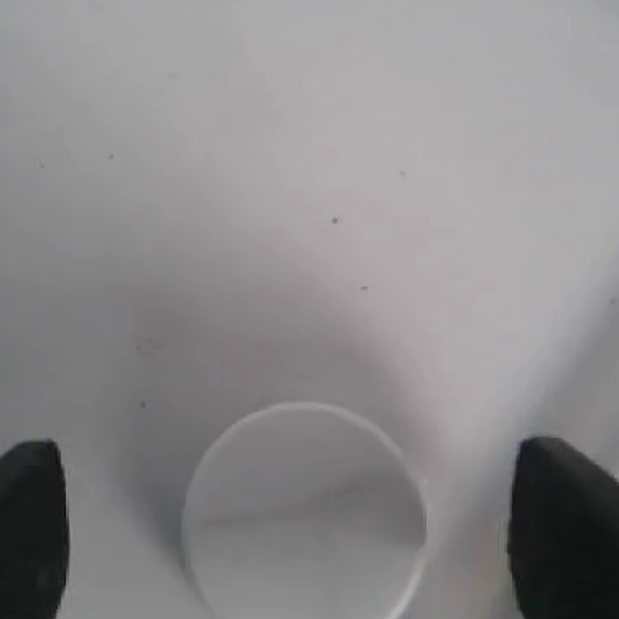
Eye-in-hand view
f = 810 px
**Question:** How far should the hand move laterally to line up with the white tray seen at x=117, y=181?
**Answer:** Left 3.6 centimeters.

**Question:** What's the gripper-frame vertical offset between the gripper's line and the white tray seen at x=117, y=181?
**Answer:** Up 3.2 centimeters.

